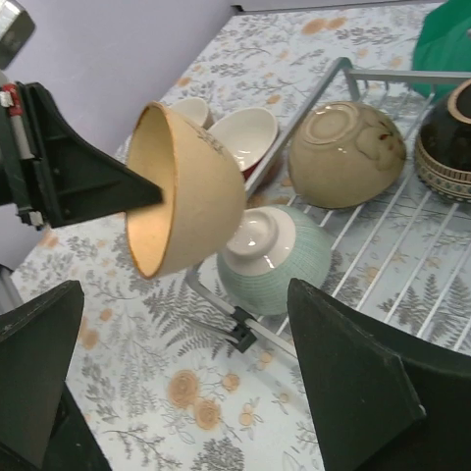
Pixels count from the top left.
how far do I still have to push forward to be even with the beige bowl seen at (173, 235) 5.8 cm
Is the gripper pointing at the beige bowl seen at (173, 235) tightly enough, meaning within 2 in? yes
